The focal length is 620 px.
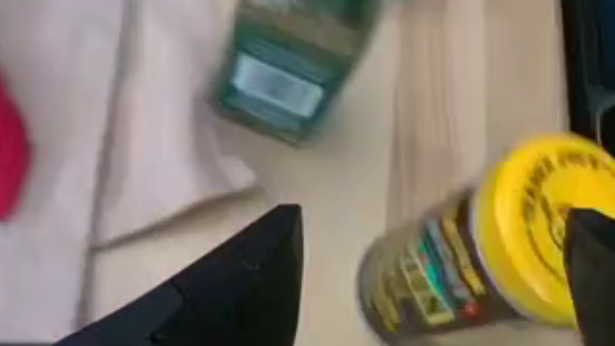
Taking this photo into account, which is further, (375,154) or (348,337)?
(375,154)

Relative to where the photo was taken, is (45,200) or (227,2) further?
(227,2)

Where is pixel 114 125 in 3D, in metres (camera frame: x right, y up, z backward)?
(-0.072, 0.018, -0.242)

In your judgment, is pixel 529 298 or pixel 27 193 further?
pixel 27 193

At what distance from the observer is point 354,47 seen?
0.628 feet

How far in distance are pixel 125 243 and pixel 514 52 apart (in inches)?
8.15

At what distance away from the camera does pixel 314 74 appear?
0.670 ft

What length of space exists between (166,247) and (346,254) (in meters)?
0.07

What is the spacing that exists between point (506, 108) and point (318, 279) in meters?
0.13

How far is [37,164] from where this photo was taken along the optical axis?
0.23 metres

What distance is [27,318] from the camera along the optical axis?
0.21 m

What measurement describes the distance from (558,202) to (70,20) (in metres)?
0.20

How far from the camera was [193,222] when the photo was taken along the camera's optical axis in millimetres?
240

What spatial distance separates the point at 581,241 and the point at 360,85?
0.19 m

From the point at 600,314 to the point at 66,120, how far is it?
0.20 meters

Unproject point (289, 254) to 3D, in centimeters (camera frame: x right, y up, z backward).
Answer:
(-0.2, -1.2, -9.3)

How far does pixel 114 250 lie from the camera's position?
0.753 ft

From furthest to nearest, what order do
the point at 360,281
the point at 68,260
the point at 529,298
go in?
1. the point at 360,281
2. the point at 68,260
3. the point at 529,298

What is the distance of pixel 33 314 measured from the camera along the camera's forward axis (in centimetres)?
21.1

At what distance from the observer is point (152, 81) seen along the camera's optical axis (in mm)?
251

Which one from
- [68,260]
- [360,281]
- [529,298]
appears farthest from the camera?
[360,281]

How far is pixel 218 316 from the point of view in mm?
69

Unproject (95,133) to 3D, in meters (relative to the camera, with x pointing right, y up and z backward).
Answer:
(-0.078, 0.015, -0.238)
